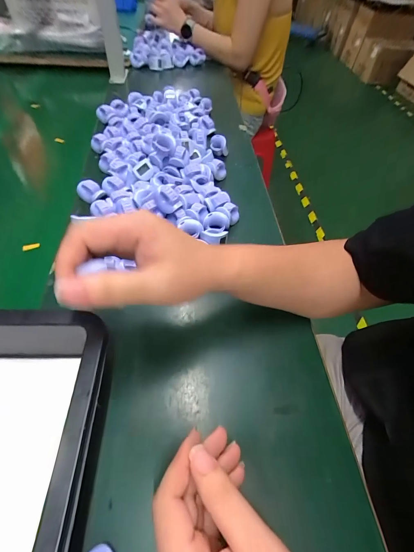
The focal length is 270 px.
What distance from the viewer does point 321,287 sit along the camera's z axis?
307 mm

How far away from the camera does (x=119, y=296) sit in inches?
7.40

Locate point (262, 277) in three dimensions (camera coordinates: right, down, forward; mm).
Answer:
(57, 2, 273)

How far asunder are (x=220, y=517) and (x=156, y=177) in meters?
0.43

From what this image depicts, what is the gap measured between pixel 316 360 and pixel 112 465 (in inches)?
12.58

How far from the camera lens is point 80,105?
0.85 meters

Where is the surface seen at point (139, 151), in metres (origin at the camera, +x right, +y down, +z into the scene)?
(-0.123, -0.228, 0.491)

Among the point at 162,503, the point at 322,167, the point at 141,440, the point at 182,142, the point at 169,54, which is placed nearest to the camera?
the point at 162,503

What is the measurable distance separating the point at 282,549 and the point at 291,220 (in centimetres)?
194.3

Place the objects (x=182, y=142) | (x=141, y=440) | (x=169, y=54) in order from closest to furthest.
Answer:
(x=141, y=440) → (x=182, y=142) → (x=169, y=54)

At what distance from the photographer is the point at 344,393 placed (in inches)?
15.70

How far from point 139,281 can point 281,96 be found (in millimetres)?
1172

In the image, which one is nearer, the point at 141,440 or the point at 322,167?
the point at 141,440

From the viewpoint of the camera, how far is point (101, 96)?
796 millimetres

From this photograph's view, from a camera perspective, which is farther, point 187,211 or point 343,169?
point 343,169

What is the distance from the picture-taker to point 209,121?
57.6cm

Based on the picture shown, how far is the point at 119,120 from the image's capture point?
1.784ft

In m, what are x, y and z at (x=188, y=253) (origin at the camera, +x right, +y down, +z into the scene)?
(-0.015, -0.018, 0.216)

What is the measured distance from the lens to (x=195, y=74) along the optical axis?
2.841 ft

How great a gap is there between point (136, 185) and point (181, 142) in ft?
0.39

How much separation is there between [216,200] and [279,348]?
0.24 m

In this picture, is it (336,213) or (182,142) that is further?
(336,213)

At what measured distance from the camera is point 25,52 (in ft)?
2.36
